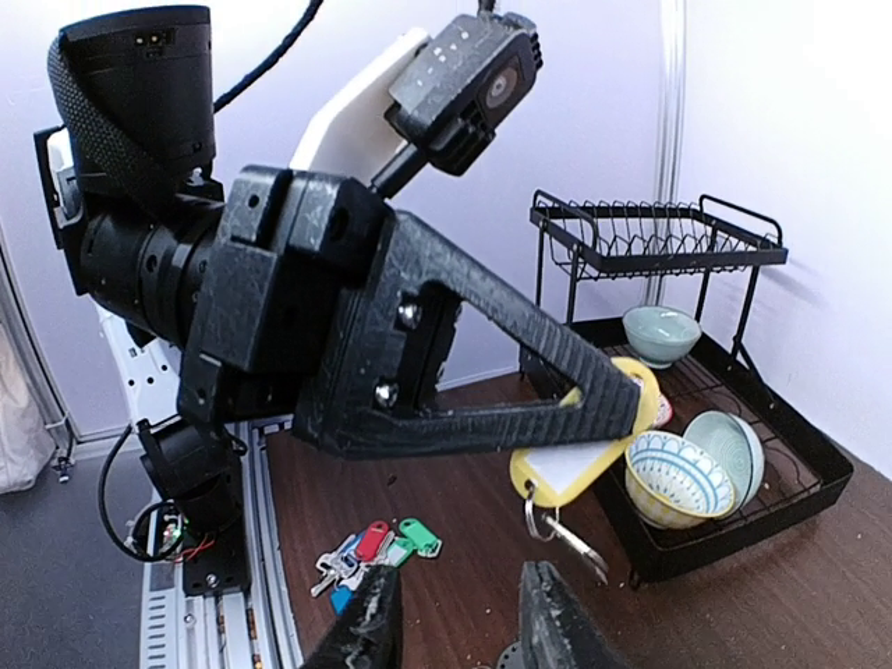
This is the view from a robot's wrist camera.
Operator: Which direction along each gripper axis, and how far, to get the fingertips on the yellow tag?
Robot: 29 millimeters to the right, 2 millimeters up and 36 millimeters forward to reach the yellow tag.
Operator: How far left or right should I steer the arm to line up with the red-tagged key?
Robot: 83 millimeters to the left, more or less.
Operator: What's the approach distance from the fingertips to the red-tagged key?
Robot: About 235 millimeters, forward only.
